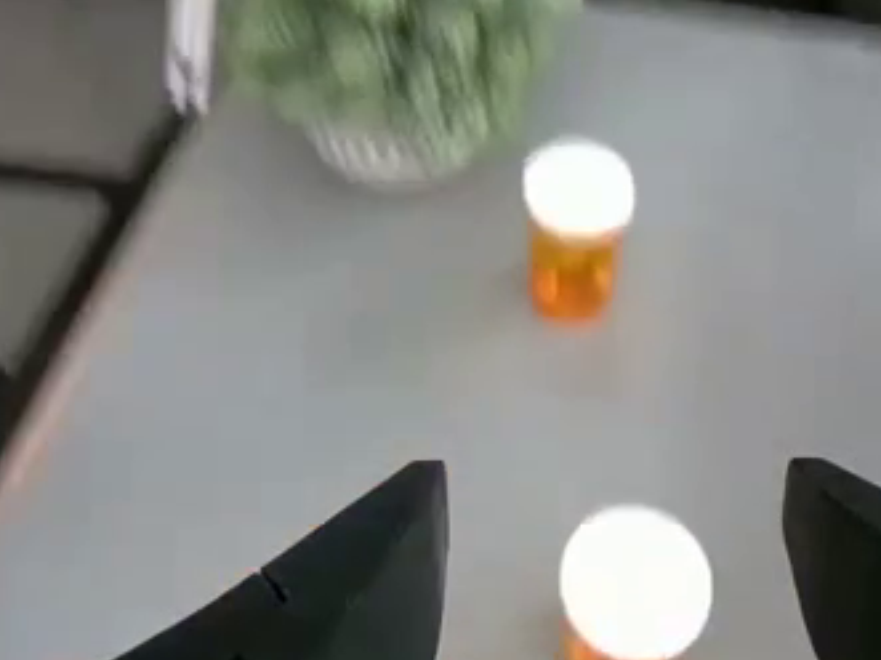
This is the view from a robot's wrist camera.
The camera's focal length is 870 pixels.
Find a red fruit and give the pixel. not found
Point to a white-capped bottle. (634, 602)
